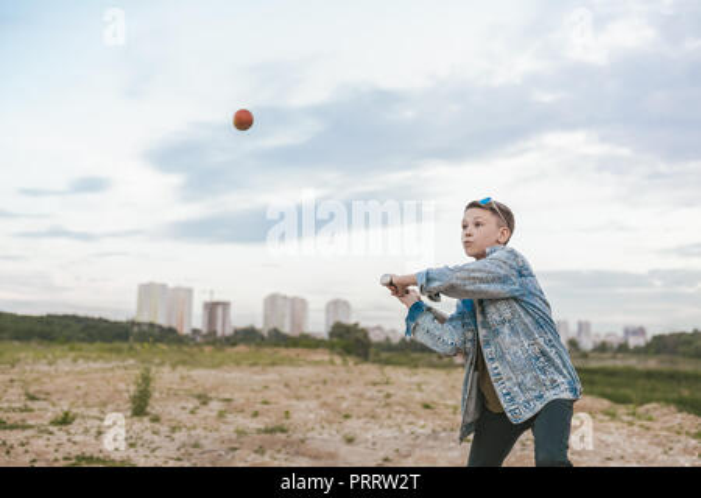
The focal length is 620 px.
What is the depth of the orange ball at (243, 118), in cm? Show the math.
Opposite edges: (243, 108), (243, 131)
Physical size ≈ 23.4 cm
Size in the image = 131 - 108 = 23 px
Depth = focal length × physical size / size in the image = 620 × 23.4 / 23 = 630.8 cm
